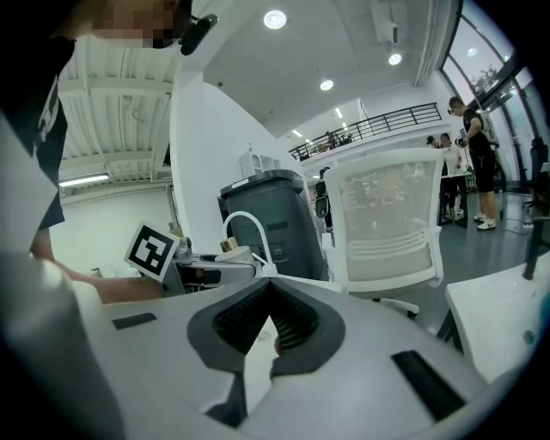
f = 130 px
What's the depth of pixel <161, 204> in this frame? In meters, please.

3.105 meters

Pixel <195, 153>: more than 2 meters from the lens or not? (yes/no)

no

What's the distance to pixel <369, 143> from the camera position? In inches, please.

152.1 inches

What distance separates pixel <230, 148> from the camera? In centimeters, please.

207.6 centimeters

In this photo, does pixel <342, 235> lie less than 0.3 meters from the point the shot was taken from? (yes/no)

no

